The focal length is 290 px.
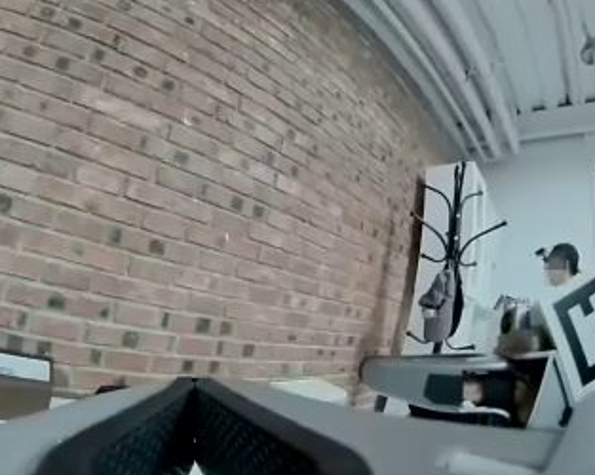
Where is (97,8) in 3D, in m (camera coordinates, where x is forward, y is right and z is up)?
(0.482, -0.441, 0.592)

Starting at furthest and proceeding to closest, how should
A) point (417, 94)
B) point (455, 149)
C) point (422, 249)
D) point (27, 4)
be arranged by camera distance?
point (455, 149) > point (417, 94) > point (422, 249) > point (27, 4)

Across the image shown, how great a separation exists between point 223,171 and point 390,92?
1216 millimetres

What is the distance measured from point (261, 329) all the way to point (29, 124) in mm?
831

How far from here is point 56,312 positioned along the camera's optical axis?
17.58 inches

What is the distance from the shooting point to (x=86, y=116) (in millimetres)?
487

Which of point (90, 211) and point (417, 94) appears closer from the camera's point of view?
point (90, 211)

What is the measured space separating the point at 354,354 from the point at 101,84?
1.34 meters

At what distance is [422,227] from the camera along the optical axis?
1.63 m

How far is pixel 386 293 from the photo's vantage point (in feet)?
4.76

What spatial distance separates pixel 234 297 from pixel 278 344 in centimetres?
25.4

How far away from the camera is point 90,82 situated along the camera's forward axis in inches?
19.20

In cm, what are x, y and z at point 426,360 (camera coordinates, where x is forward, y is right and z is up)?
(18.3, 8.6, -7.6)

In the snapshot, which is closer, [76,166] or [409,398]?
[409,398]

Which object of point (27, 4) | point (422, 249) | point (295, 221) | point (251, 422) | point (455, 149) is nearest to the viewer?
point (251, 422)

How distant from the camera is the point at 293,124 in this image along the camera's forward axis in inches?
37.88

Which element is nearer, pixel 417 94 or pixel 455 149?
pixel 417 94

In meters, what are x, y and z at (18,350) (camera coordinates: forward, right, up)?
(0.381, -0.553, -0.248)

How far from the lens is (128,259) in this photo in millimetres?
568

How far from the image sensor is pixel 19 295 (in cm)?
39.1

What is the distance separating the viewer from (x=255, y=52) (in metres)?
0.85

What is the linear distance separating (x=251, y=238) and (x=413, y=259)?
115.0cm

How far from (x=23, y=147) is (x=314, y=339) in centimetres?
106.5
